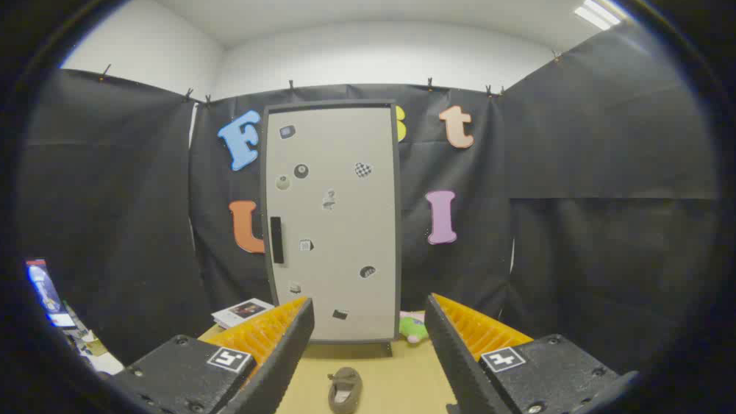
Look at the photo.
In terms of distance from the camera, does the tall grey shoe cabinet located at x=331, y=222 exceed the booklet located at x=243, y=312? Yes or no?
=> no
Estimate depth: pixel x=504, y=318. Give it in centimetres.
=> 113 cm
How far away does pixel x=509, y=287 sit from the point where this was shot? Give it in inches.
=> 45 in
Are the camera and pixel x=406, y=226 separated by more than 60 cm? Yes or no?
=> yes
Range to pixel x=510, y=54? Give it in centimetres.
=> 123 cm
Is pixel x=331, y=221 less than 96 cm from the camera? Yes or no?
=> yes
